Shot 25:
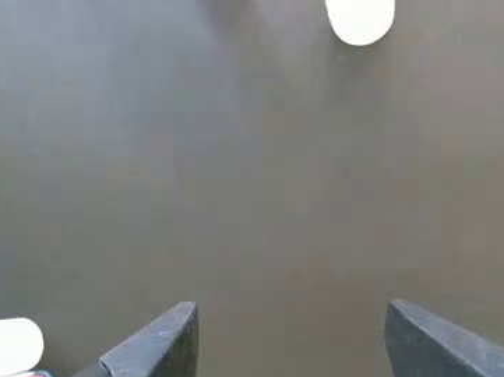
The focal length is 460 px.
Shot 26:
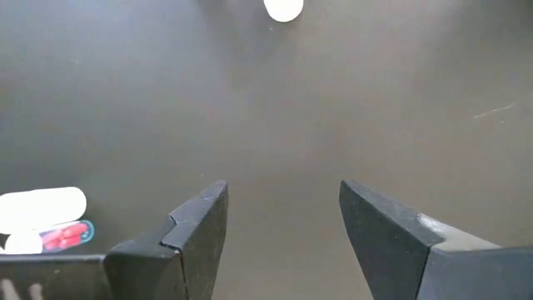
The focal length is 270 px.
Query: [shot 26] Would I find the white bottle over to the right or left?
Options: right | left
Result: left
